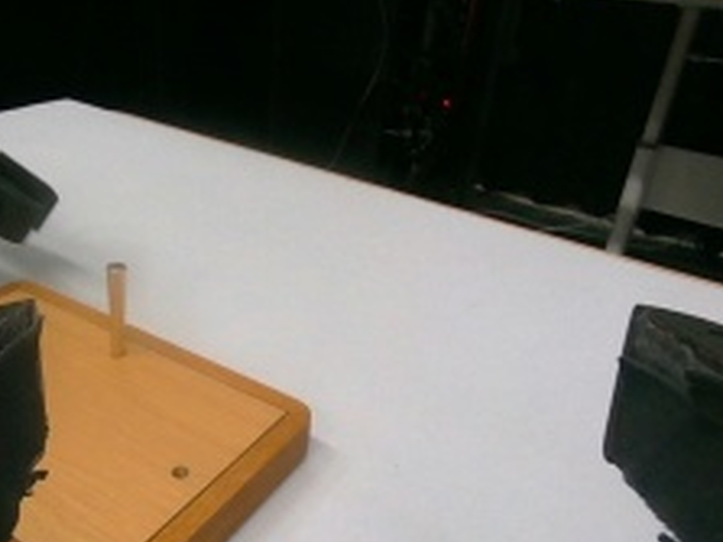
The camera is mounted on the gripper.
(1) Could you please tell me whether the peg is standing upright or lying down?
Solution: The peg is standing upright.
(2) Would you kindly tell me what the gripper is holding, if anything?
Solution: Nothing; its fingers are apart.
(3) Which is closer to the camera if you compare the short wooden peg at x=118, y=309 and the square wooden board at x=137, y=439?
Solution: Looks like the square wooden board.
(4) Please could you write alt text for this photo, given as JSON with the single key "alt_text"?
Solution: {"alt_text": "A wooden board with an upright peg and a small hole sits on a white table, with dark gripper fingers at the edges of the view."}
